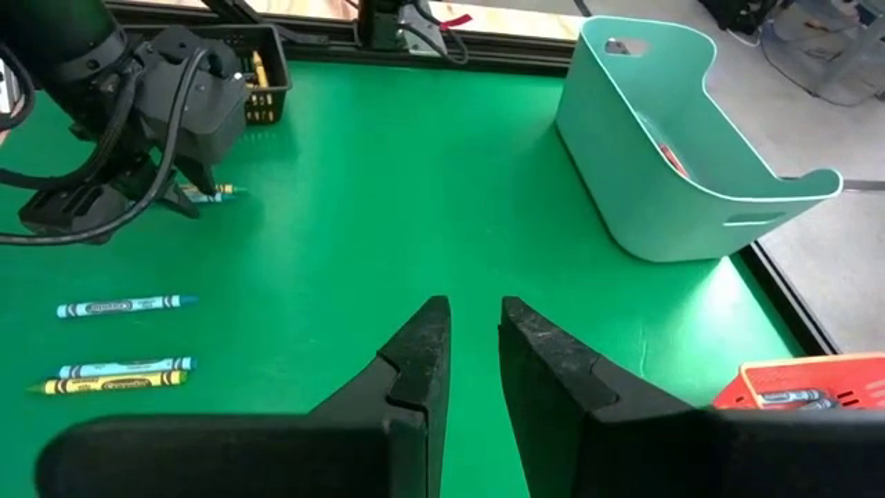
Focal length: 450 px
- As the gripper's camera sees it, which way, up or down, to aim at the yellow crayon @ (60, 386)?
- Down.
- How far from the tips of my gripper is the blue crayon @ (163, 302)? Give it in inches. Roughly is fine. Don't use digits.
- Twelve inches.
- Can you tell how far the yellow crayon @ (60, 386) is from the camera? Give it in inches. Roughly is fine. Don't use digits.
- Eleven inches.
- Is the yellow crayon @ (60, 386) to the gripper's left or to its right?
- Left.
